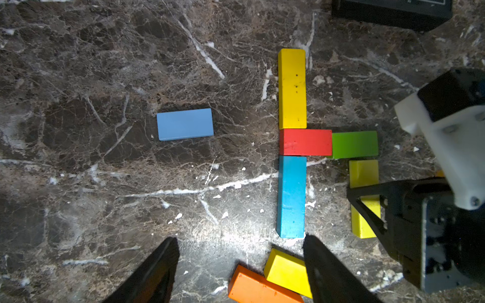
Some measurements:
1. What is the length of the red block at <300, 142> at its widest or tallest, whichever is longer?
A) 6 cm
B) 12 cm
A
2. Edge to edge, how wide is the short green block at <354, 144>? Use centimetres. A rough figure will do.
3 cm.
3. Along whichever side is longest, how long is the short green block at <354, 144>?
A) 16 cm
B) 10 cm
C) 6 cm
C
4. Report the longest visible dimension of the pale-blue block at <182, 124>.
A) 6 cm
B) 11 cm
A
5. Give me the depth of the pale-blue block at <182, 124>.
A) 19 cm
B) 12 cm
A
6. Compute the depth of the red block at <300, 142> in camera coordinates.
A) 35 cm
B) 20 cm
B
